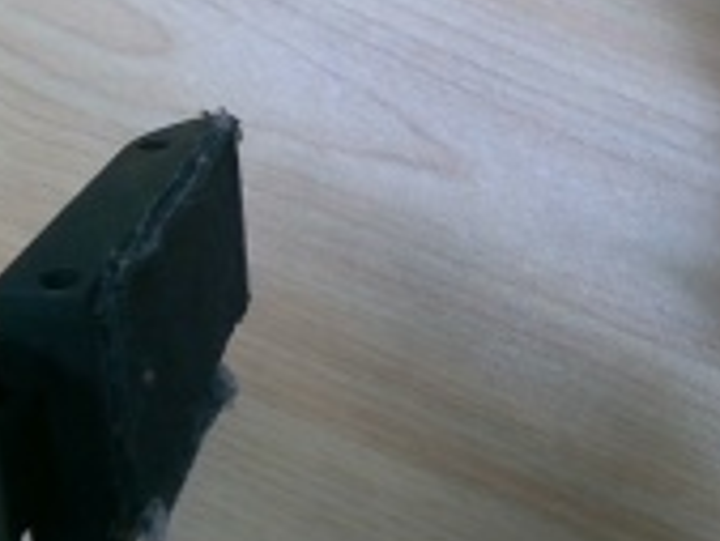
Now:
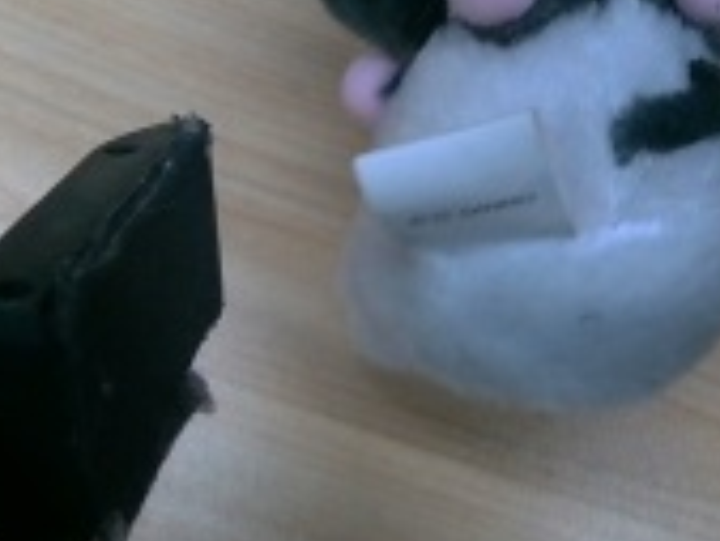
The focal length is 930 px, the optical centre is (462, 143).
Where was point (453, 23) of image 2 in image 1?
out of view
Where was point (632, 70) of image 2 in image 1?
out of view
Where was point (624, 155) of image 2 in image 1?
out of view
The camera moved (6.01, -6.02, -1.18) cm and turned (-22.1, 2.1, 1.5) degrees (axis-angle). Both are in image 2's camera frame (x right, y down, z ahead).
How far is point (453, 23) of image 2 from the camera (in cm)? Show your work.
Match in image 1: out of view, so can't triangulate
Depth by eye ≈ 10.7 cm
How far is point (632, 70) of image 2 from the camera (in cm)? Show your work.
Match in image 1: out of view, so can't triangulate
Depth by eye ≈ 10.0 cm
